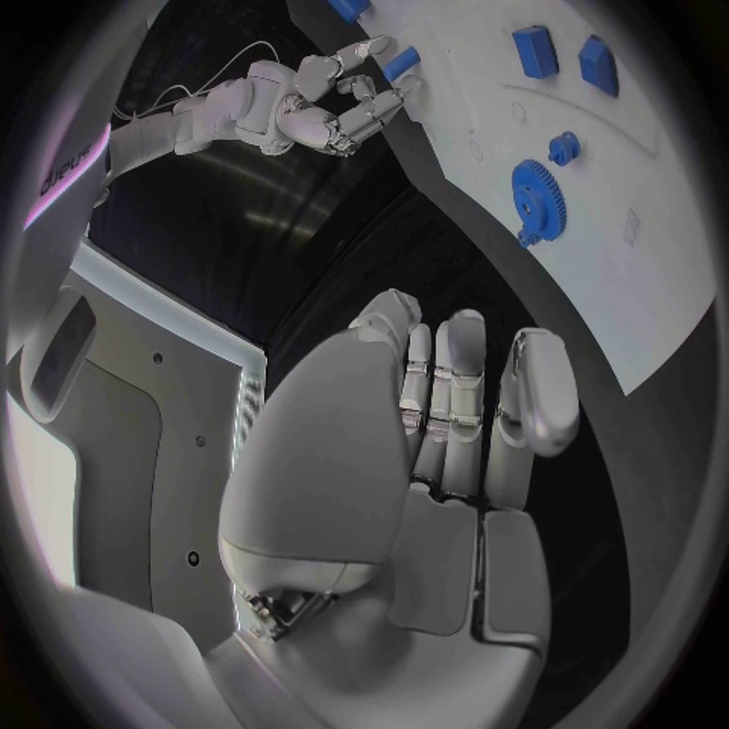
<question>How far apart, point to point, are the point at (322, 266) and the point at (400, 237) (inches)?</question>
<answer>21.3</answer>
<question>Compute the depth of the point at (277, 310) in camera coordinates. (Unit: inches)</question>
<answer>54.2</answer>
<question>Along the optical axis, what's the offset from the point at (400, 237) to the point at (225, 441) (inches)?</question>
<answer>11.2</answer>
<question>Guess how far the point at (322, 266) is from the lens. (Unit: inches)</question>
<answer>47.5</answer>
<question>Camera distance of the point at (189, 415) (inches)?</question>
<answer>39.4</answer>
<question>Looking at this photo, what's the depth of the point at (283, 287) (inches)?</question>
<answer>50.0</answer>
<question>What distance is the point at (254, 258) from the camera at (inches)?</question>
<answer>41.9</answer>
